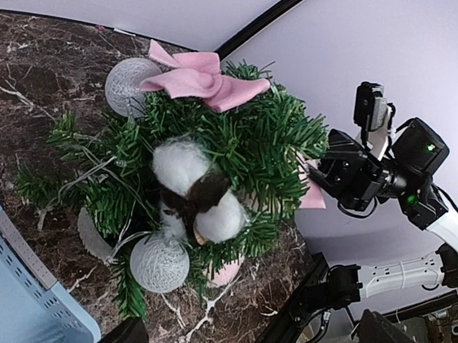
**If the hand sits mid-frame, which side of it, left or right, has more room to spare because of the ball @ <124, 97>?**
right

**Measuring the ball's sideways offset from the gripper along the camera's left-to-right axis, is it negative or positive?**
negative

**If this photo were cut into a left photo and a right photo, which one, left or right, would the basket @ <43, 330> mostly fit into?**
left

